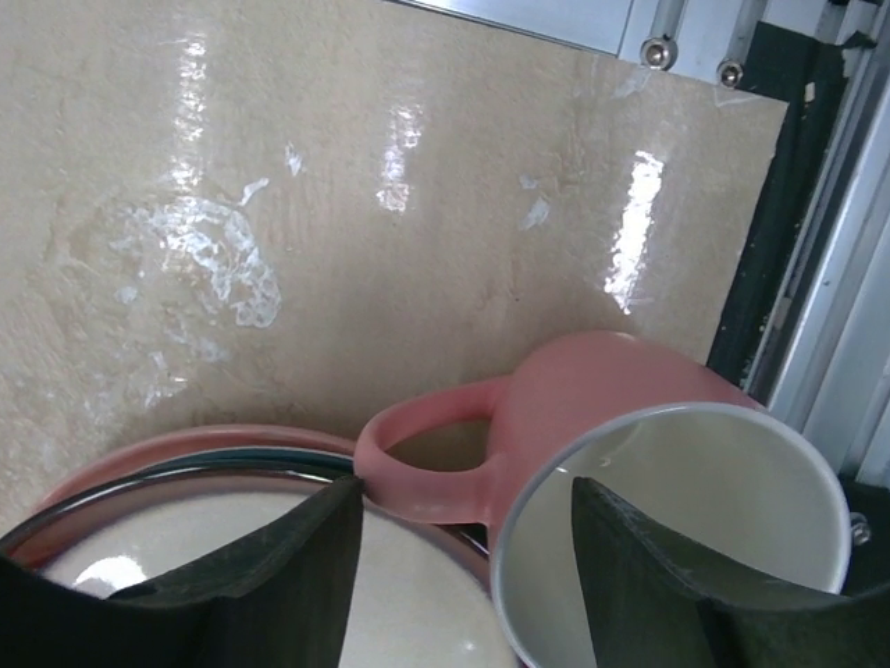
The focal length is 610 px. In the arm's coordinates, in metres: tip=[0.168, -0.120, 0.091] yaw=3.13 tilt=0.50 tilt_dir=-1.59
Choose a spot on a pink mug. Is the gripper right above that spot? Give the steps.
Pink mug: pixel (611, 411)
Where the gripper would land: (466, 485)
Offset right in the image ≈ 0.031 m
Offset up in the image ≈ 0.024 m
Image right, in the arm's axes = (cos(yaw), sin(yaw)) = (cos(3.13), sin(3.13)) = (-1.000, 0.012)
Image up, in the arm's axes = (-sin(yaw), cos(yaw)) = (-0.012, -1.000)
Move = offset right × image right + offset up × image up = 0.031 × (-1.000, 0.012) + 0.024 × (-0.012, -1.000) = (-0.031, -0.024) m
New position = tip + move = (0.168, -0.120) + (-0.031, -0.024) = (0.137, -0.144) m
Distance to move = √((-0.031)² + (-0.024)²) = 0.039 m
Lined up (within 0.02 m)? 0.039 ≥ 0.02, so no
